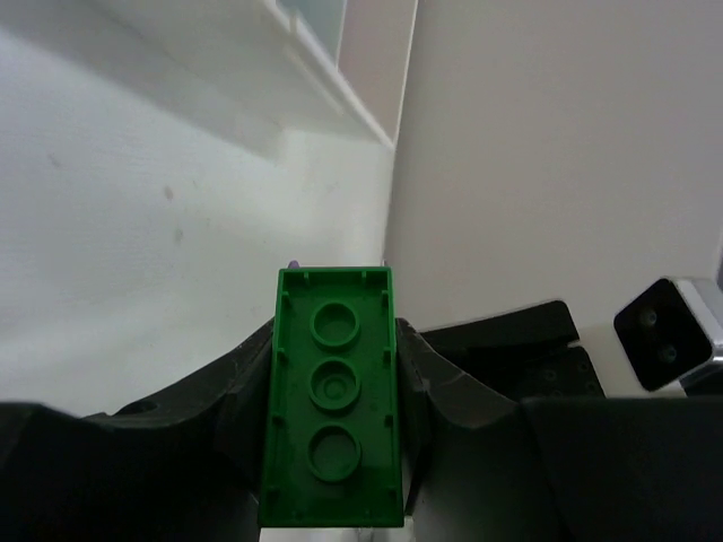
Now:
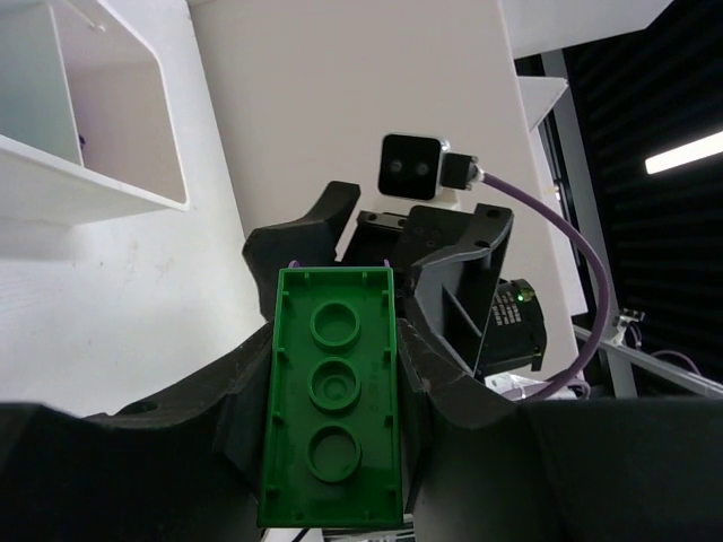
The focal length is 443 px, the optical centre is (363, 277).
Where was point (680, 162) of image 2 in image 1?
out of view
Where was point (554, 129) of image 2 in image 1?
out of view
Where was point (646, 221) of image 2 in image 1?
out of view
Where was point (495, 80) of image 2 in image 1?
out of view
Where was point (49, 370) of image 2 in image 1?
[235, 256]
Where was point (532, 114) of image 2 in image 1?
out of view
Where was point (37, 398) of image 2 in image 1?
[222, 277]
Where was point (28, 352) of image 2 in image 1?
[227, 235]
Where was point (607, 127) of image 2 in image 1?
out of view
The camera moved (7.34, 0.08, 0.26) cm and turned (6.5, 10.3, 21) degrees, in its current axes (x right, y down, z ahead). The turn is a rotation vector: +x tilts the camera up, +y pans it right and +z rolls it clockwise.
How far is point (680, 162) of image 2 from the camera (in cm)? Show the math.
Match in image 1: out of view, so can't triangulate
Depth ≈ 254.3 cm
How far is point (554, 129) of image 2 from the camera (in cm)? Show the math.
Match in image 1: out of view, so can't triangulate
Depth ≈ 335.7 cm
